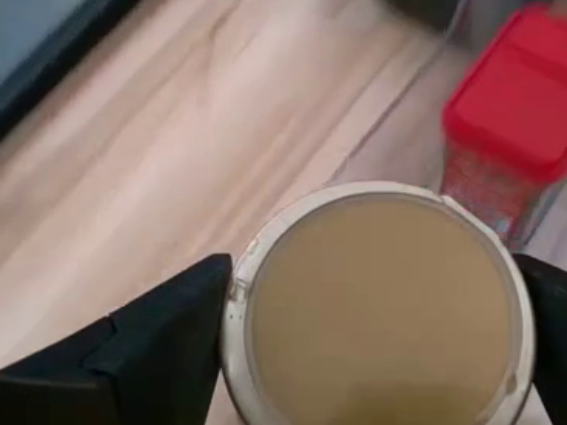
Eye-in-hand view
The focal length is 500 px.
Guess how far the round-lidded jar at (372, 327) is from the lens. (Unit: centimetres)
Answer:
Somewhere near 9.2 cm.
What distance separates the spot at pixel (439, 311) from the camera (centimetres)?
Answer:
The camera is 9.1 cm from the spot at pixel (439, 311).
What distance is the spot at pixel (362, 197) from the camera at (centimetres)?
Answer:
About 10.2 cm.
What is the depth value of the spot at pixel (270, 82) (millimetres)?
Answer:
Close to 300 mm.
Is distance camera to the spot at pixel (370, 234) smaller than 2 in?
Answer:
no
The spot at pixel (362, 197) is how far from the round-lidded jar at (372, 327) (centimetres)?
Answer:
Straight line: 2.6 cm.
